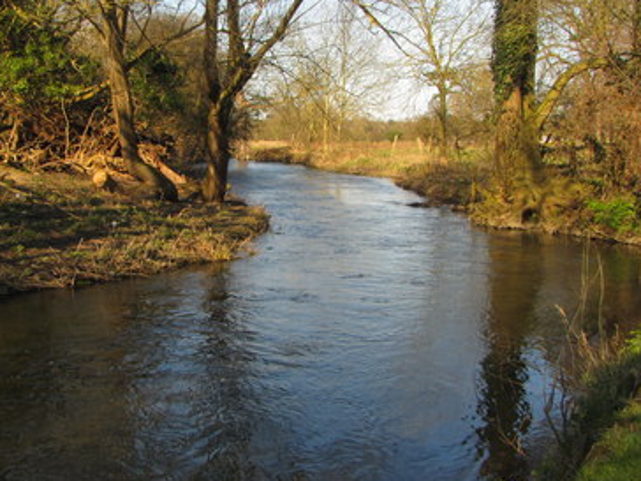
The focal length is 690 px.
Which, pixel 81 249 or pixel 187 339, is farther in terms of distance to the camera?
pixel 81 249

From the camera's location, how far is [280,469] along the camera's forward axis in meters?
5.49

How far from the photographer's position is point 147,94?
21536mm

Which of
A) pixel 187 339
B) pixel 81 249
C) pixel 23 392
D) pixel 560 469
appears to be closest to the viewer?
pixel 560 469

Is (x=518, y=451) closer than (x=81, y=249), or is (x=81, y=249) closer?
(x=518, y=451)

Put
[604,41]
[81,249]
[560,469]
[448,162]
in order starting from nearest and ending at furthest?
[560,469], [81,249], [604,41], [448,162]

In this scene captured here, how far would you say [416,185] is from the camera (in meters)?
32.9

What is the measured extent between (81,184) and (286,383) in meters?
12.3

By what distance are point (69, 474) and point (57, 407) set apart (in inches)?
52.0

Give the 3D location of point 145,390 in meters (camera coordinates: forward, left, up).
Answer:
(6.86, 1.77, -1.51)

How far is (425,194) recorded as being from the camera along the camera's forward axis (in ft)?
98.7

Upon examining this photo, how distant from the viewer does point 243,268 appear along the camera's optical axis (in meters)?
13.1

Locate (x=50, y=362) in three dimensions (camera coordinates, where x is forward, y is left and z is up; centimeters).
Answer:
(754, 304, -137)

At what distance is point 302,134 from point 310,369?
49947 millimetres

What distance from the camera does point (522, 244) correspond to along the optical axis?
17.5 meters

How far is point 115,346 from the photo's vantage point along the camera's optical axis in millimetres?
8175

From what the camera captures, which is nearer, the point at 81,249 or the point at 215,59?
the point at 81,249

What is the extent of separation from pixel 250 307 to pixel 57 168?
11212 mm

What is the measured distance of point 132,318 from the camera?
943 centimetres

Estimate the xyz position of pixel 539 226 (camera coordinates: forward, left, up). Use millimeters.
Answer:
(19486, -5868, 388)

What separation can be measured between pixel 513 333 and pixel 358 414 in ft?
12.4

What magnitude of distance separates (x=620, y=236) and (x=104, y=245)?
12345 millimetres

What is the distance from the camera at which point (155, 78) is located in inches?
869
